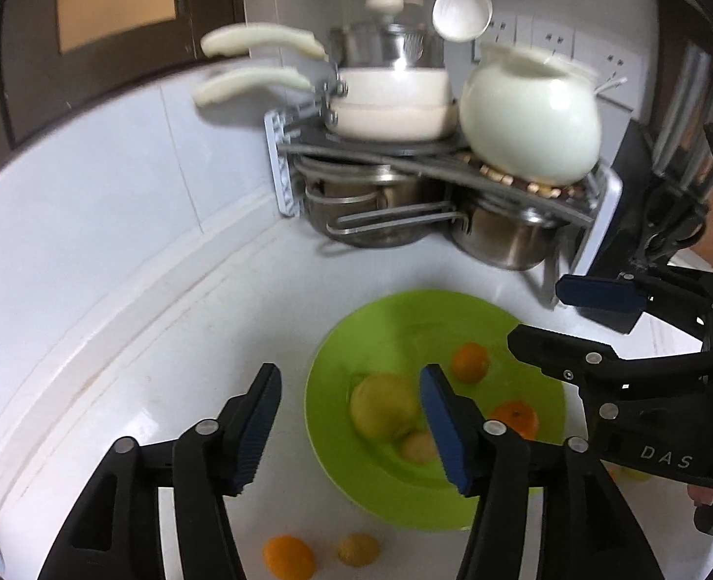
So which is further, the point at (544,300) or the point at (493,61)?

the point at (544,300)

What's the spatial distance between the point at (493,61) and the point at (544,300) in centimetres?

about 26.5 cm

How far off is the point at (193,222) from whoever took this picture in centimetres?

about 32.8 cm

